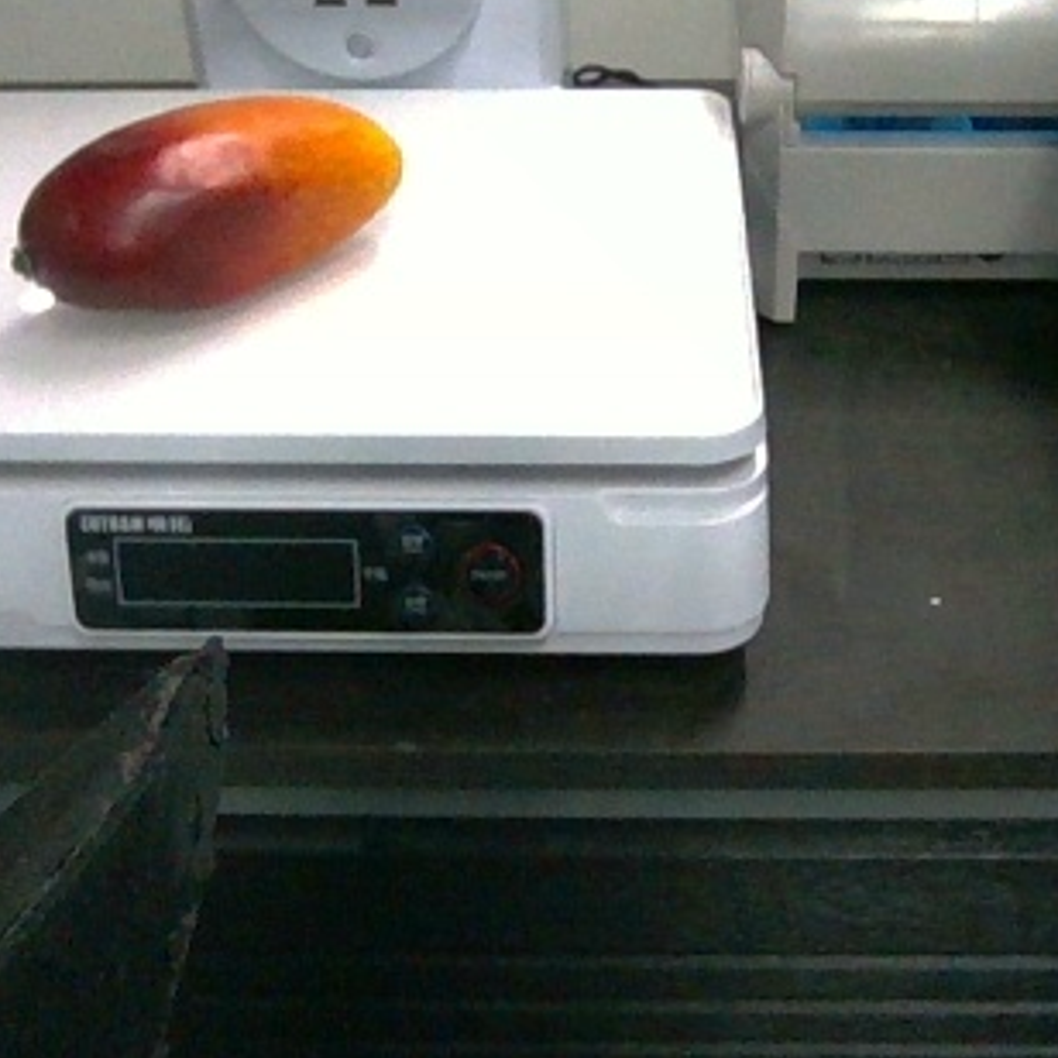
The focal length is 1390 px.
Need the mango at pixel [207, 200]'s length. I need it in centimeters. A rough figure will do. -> Around 12 centimeters long.
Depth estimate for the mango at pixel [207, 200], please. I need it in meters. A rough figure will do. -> Roughly 0.40 meters from the viewpoint.
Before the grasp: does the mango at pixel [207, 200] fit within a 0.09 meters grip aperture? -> Yes
